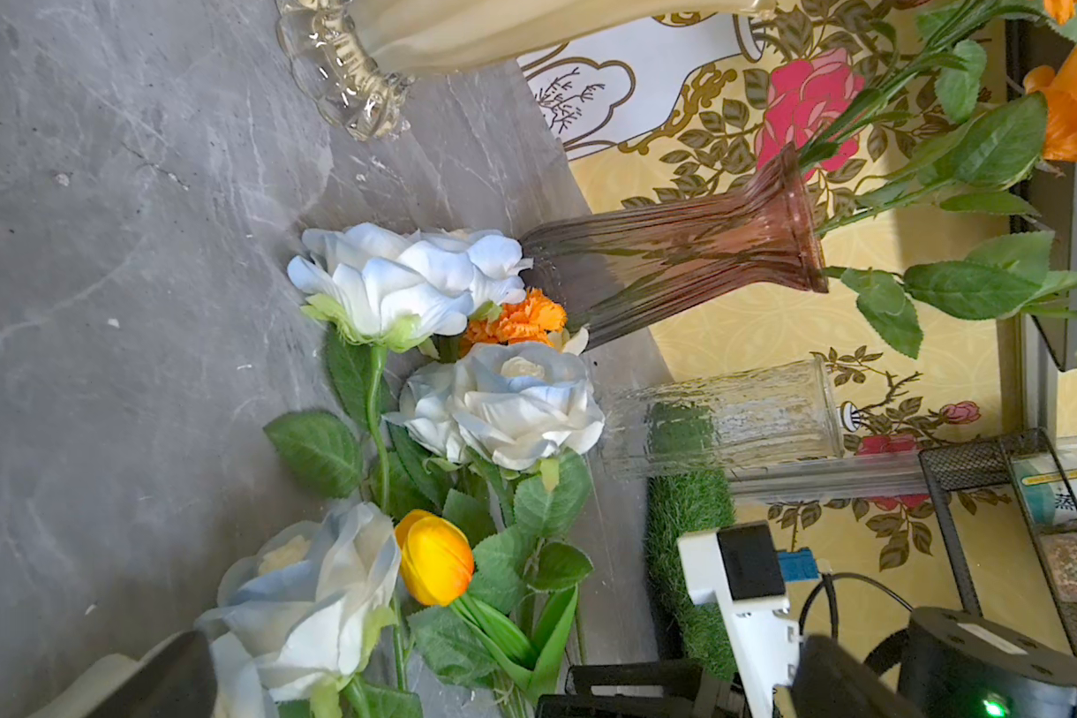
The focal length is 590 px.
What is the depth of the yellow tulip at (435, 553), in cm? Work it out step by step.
Real span ≈ 4.1 cm
Endpoints: (430, 513), (442, 605)
Span in the image = √((442 − 430)² + (605 − 513)²) = 93 px
Depth = focal length × real span / span in the image = 590 × 4.1 / 93 = 26.0 cm
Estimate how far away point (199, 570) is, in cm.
22.4
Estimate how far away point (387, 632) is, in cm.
29.5
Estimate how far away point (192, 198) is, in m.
0.25
